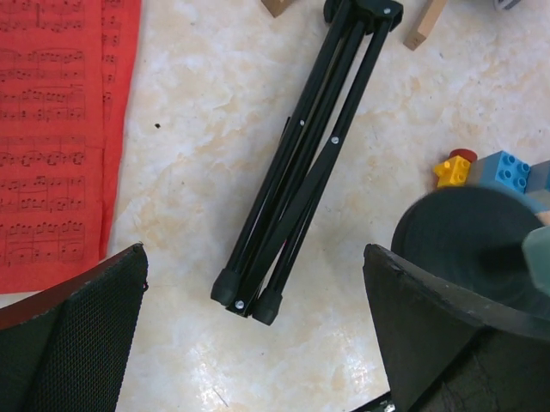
Q1. Which one's further back, the point at (198, 384) or the point at (388, 281)?
A1. The point at (198, 384).

Q2. Report the point-to-point distance between the point at (27, 137) and the point at (198, 384).
A2. About 252 millimeters.

Q3. depth from camera for the point at (316, 373)
A3. About 331 millimeters.

Q4. How far is the point at (355, 383) from me, looking through this camera?
A4. About 339 millimeters.

